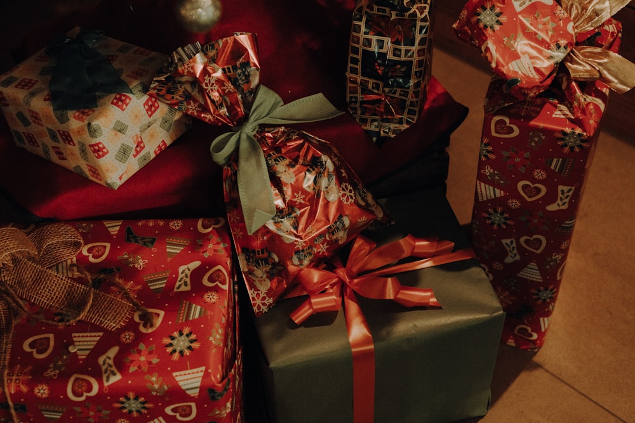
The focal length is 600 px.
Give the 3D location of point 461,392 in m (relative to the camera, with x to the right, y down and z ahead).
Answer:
(0.25, 0.32, 1.05)

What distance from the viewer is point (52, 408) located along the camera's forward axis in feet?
2.73

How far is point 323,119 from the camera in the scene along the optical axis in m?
1.03

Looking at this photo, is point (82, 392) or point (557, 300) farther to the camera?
point (557, 300)

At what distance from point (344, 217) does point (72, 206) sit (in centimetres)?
46

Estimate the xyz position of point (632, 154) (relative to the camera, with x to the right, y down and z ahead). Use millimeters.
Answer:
(788, -143, 1507)

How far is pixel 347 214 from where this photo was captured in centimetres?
101

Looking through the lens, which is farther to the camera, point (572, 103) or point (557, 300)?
point (557, 300)

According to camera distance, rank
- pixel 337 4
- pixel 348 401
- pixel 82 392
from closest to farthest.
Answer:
pixel 82 392, pixel 348 401, pixel 337 4

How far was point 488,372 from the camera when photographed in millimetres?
1037

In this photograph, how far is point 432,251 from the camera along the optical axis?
3.35 ft

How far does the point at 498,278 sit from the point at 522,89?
405 mm

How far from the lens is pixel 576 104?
2.92 ft

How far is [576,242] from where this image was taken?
1.37 m

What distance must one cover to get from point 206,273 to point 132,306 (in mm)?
121

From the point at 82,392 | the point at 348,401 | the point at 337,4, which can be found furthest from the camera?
the point at 337,4

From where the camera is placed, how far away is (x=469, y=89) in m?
1.67

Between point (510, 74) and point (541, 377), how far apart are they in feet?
2.07

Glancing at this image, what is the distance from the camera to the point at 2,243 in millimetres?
874

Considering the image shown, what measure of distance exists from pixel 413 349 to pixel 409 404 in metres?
0.15

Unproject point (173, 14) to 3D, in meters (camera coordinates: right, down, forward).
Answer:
(-0.29, -0.39, 1.19)

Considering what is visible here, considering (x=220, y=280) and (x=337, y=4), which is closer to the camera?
(x=220, y=280)

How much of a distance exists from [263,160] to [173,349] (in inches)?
12.3
